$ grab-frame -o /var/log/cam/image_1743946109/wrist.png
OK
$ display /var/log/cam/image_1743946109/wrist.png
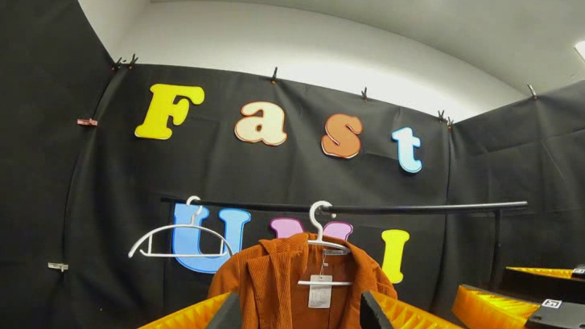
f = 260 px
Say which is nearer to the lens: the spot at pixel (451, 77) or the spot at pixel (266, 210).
spot at pixel (266, 210)

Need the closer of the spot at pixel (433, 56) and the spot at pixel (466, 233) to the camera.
spot at pixel (466, 233)

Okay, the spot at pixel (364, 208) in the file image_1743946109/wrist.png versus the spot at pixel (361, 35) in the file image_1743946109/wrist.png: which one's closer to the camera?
spot at pixel (364, 208) in the file image_1743946109/wrist.png

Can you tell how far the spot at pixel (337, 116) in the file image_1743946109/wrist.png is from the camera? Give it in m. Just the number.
1.22

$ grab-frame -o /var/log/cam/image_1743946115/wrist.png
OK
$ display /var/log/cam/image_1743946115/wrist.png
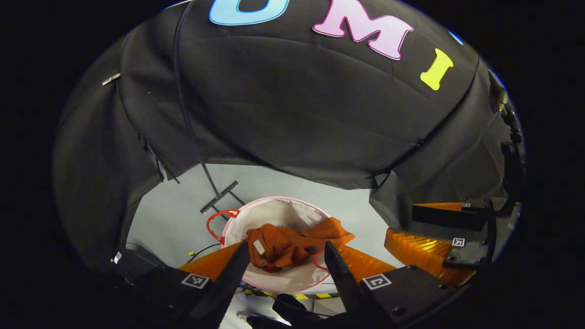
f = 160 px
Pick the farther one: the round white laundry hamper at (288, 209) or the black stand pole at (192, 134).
round white laundry hamper

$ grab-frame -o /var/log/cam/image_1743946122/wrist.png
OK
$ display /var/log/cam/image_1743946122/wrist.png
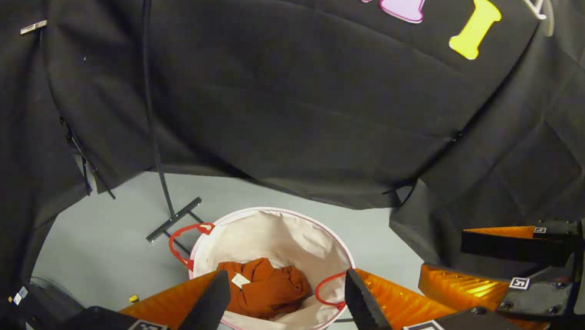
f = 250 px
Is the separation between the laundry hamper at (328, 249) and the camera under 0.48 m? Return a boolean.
False

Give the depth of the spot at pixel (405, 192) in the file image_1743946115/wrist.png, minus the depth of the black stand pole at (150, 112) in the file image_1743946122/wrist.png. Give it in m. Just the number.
0.32

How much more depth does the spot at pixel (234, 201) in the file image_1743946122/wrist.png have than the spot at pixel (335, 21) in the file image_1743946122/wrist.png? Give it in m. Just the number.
0.54

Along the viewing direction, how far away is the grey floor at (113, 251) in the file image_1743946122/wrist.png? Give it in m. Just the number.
0.83

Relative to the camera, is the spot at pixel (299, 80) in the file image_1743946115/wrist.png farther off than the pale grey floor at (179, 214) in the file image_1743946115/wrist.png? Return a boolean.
False

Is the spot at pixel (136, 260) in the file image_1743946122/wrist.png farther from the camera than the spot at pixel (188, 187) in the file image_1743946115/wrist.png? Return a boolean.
False

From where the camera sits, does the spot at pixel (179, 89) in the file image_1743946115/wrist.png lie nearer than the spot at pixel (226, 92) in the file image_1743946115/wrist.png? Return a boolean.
True

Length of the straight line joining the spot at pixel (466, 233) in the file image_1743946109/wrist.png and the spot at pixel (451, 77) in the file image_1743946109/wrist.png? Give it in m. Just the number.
1.83

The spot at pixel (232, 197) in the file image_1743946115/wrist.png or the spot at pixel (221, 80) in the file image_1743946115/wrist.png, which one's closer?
spot at pixel (221, 80) in the file image_1743946115/wrist.png

